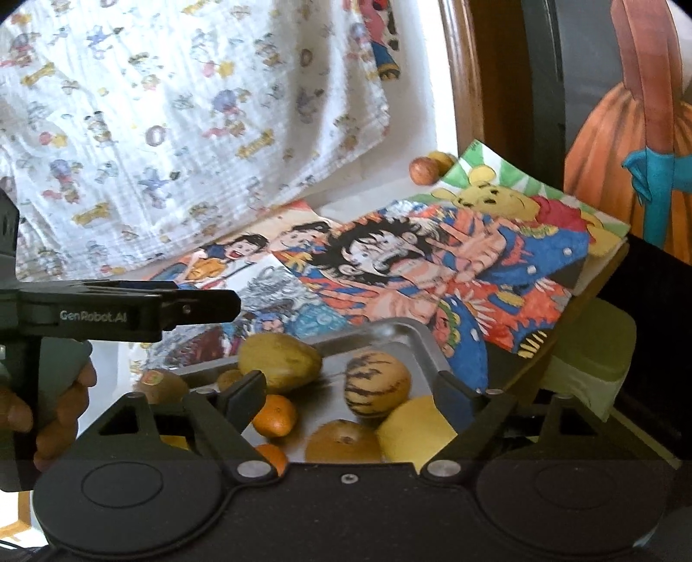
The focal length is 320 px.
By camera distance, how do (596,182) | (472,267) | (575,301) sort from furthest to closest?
(596,182) > (472,267) > (575,301)

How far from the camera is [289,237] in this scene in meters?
0.549

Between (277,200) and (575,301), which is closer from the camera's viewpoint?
(575,301)

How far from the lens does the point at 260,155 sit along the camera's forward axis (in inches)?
19.60

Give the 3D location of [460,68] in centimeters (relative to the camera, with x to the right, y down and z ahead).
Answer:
(23.1, -47.7, 51.9)

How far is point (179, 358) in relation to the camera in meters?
0.328

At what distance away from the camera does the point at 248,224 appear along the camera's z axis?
0.581 metres

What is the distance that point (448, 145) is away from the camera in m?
0.676

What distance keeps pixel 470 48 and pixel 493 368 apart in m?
0.615

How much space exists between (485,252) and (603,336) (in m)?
0.435

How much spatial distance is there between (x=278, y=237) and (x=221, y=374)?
0.317 meters

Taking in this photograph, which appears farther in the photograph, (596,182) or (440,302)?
(596,182)

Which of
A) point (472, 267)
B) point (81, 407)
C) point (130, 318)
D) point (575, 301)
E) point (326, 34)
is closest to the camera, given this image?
point (130, 318)

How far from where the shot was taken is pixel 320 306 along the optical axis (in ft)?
1.236

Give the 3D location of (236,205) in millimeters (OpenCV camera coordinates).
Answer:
(-196, -161, 524)

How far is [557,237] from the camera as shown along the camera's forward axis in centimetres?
33.1

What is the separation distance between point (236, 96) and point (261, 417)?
0.475 metres

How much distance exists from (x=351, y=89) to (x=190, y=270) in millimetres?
442

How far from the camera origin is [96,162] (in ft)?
1.194

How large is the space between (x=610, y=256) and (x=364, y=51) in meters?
0.554

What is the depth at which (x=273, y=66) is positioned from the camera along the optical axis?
42.3 centimetres

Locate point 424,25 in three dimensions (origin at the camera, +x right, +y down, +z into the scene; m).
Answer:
(0.170, -0.614, 0.520)
